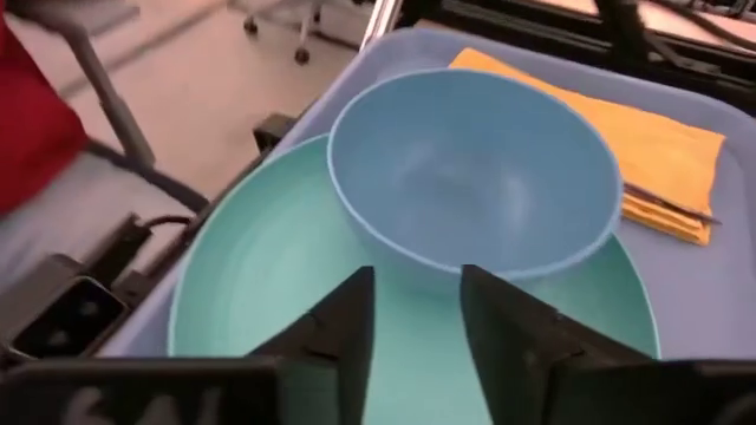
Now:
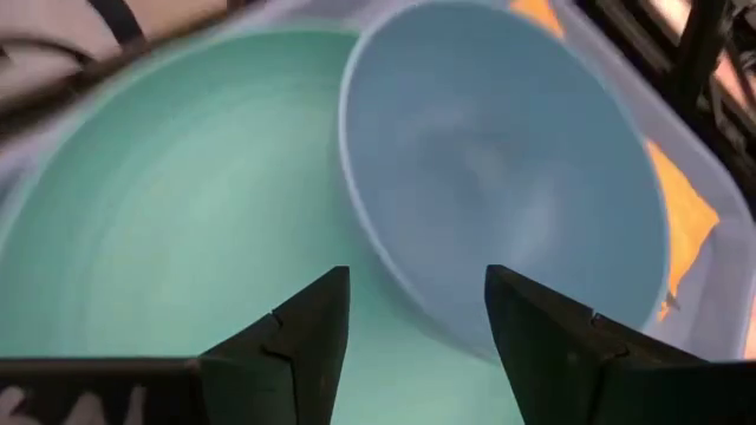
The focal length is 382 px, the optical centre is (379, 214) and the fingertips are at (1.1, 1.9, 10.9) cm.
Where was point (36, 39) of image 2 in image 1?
[164, 219]
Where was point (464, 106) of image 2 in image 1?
[430, 143]
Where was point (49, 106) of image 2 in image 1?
[177, 256]
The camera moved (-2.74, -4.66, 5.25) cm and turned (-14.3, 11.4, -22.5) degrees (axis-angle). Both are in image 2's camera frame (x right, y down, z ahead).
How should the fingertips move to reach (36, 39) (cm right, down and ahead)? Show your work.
Same point in image 1: (164, 219)
Lens distortion: small
Without the rotation = (164, 219) rotated by (14.3, -11.4, 22.5) degrees = (72, -2)
Shift in y = -2 - 39 = -41 px
Pixels from centre = -2 - 214 = -216 px
Depth = (focal length * move down - pixels from centre * move ahead) / shift = (382 * (-4.66) - (-216) * 5.25) / (-41) = (-1780.12 - (-1134)) / (-41) = -646.12 / (-41) = 15.8 cm
Right of the camera ~ -14.4 cm
Down from the camera ~ -7.4 cm
Offset = (right, down, depth) - fingertips = (-14.4, -7.4, 15.8) - (1.1, 1.9, 10.9) = (-15.5, -9.3, 4.9) cm
Between the fingers? no
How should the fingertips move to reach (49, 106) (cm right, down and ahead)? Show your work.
Same point in image 1: (177, 256)
Lens distortion: small
Without the rotation = (177, 256) rotated by (14.3, -11.4, 22.5) degrees = (79, 49)
Shift in y = 49 - 106 = -57 px
Pixels from centre = 49 - 214 = -165 px
Depth = (focal length * move down - pixels from centre * move ahead) / shift = (382 * (-4.66) - (-165) * 5.25) / (-57) = (-1780.12 - (-866.25)) / (-57) = -913.87 / (-57) = 16.0 cm
Right of the camera ~ -14.0 cm
Down from the camera ~ -4.6 cm
Offset = (right, down, depth) - fingertips = (-14.0, -4.6, 16.0) - (1.1, 1.9, 10.9) = (-15.1, -6.5, 5.1) cm
Between the fingers? no
